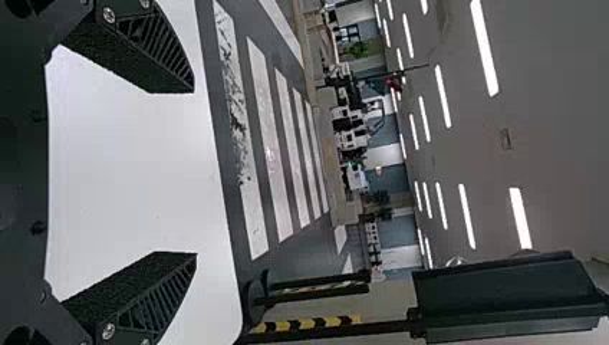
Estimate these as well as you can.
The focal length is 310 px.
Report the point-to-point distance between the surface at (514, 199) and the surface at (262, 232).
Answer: 10.0 feet
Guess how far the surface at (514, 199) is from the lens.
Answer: 12.3 feet
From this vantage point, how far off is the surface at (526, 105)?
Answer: 10.4 feet
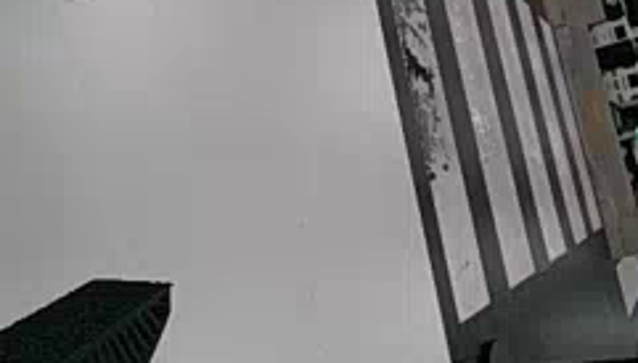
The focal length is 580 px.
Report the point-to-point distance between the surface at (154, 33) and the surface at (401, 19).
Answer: 7.9 feet
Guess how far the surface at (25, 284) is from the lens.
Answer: 0.9 feet
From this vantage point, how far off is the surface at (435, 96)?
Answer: 9.1 feet
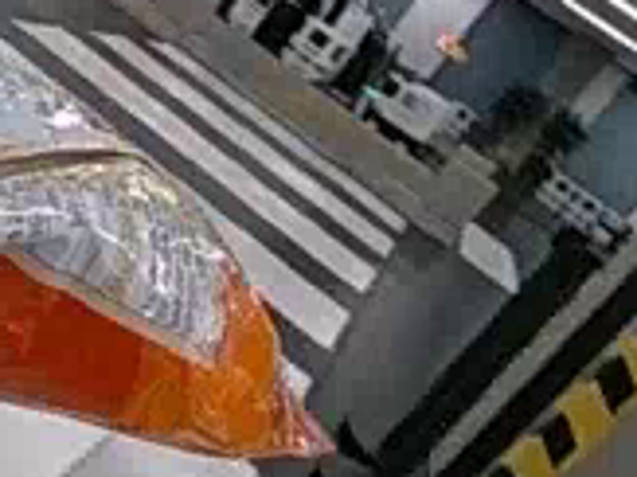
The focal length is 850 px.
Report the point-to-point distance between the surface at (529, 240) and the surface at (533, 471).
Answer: 28.0 feet
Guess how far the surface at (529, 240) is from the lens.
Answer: 34.5 feet
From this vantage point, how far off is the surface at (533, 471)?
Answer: 7.2 feet
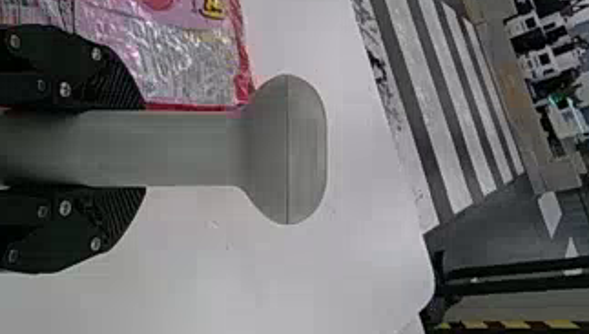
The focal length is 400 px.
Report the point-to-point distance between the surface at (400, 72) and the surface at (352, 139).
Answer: 8.6 feet
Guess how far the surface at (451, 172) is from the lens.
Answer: 10.6 feet
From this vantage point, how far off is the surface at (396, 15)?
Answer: 10.8 feet
